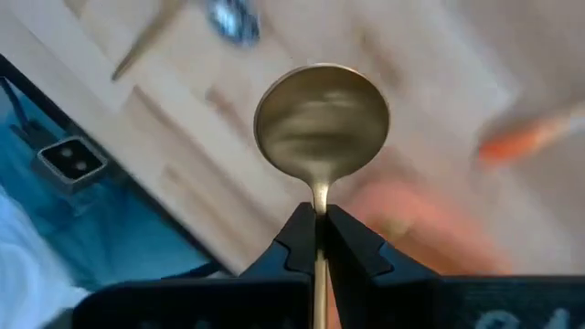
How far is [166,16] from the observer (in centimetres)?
23.7

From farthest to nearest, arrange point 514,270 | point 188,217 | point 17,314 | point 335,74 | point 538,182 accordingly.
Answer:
point 17,314 → point 188,217 → point 514,270 → point 538,182 → point 335,74

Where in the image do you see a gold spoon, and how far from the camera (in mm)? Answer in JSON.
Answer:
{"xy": [322, 123], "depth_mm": 104}

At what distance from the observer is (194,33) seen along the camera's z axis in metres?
0.237

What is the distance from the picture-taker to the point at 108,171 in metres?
0.312

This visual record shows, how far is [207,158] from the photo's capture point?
11.30 inches

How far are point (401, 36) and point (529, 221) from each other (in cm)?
17.5

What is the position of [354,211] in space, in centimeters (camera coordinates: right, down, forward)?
(5.1, 4.2, 26.8)

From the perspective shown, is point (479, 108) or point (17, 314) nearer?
point (479, 108)

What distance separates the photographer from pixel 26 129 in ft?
0.970

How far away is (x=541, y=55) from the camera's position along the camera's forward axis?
0.183 metres

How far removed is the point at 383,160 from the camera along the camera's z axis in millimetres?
241

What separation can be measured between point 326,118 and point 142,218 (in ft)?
1.131

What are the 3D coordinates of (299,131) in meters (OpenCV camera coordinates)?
(0.001, -0.012, 0.104)

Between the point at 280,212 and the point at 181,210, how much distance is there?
11.8 cm

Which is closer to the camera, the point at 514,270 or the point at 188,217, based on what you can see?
the point at 514,270

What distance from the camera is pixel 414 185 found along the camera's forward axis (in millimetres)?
242

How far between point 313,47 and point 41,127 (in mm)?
288
